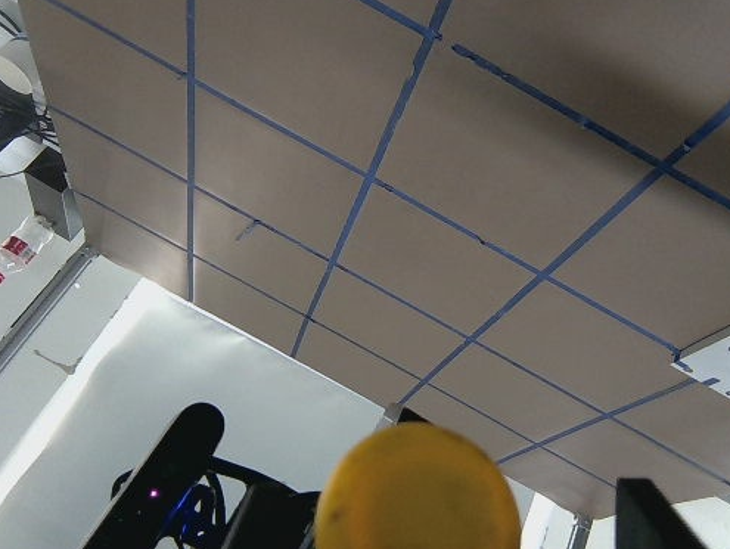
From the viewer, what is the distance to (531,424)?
1.178 meters

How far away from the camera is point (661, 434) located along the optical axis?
1003 mm

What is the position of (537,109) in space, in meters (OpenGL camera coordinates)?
(0.157, 0.150, -0.616)

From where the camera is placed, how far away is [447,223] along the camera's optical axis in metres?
0.819

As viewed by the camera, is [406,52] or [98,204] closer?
[406,52]

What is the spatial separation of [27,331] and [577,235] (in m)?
1.127

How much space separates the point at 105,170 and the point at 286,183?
378mm

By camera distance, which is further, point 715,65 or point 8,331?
point 8,331

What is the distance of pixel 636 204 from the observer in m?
0.654

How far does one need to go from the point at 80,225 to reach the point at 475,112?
100.8 centimetres

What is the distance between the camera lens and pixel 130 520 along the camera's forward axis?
290 mm

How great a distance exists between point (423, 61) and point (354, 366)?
0.802 m

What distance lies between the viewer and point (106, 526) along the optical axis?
0.286 m

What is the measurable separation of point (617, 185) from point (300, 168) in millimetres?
393

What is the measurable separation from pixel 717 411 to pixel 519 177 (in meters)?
0.455

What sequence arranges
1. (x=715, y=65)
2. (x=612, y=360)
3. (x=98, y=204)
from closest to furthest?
1. (x=715, y=65)
2. (x=612, y=360)
3. (x=98, y=204)

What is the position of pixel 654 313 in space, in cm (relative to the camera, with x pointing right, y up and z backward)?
(33.4, -4.5, -77.8)

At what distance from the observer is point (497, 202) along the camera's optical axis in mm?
745

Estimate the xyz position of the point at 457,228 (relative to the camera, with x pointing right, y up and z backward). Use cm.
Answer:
(11.1, 5.6, -81.6)

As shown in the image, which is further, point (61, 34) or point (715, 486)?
point (715, 486)

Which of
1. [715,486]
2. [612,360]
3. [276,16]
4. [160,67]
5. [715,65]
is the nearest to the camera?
[715,65]

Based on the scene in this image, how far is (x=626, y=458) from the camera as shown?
1125 millimetres

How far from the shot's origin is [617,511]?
14.8 cm
